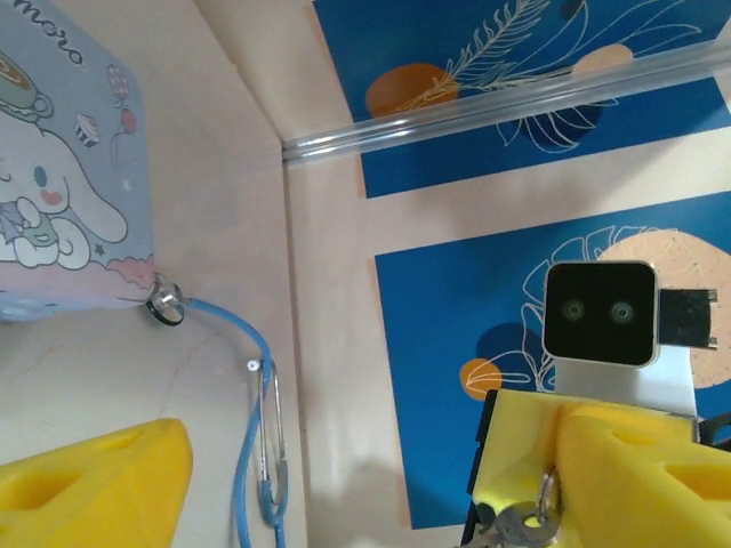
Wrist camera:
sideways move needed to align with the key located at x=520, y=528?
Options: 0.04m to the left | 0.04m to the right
0.04m to the right
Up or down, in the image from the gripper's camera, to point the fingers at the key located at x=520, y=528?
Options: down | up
down
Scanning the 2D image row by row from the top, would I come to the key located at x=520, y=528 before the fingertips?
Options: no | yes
no
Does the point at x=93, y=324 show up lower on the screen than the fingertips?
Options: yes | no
no
